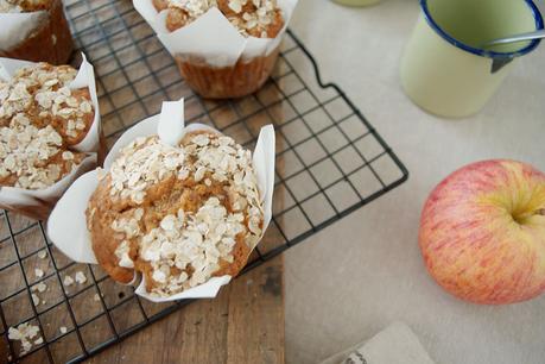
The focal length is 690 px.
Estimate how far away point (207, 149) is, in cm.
31.5
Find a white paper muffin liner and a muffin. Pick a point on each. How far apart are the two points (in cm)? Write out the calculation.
White paper muffin liner: pixel (169, 132), depth ≈ 31.3 cm
Muffin: pixel (176, 212), depth ≈ 29.4 cm
Offset across the image ≈ 3.6 cm
Depth offset = 31.3 − 29.4 = 1.9 cm
Straight-line distance = √(offset across the image² + depth offset²) = √(3.6² + 1.9²) = 4.1 cm
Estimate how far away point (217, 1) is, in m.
0.347
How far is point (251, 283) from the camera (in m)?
0.334
